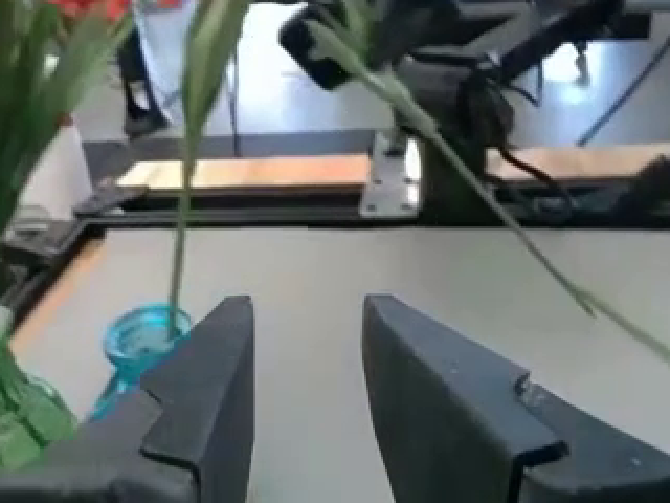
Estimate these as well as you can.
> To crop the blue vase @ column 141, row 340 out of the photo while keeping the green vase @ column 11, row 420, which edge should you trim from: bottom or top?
Top.
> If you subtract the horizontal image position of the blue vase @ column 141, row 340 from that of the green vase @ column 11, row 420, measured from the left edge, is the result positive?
No.
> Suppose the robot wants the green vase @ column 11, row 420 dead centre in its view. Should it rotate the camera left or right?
Left.
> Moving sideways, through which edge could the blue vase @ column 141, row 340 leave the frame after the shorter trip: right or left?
Left.
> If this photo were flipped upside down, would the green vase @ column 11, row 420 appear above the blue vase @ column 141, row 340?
Yes.
